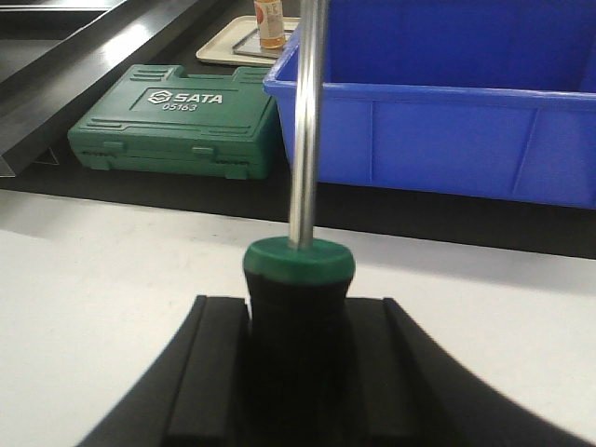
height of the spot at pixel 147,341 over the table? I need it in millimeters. 0 millimeters
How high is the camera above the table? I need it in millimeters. 494 millimeters
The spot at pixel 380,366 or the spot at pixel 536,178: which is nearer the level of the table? the spot at pixel 536,178
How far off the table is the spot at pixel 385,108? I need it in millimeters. 185 millimeters
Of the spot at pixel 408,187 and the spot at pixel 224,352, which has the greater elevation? the spot at pixel 224,352
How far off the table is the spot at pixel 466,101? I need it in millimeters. 204 millimeters
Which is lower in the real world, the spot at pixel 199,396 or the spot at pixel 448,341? the spot at pixel 448,341
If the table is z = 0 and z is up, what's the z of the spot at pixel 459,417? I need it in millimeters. 423 millimeters
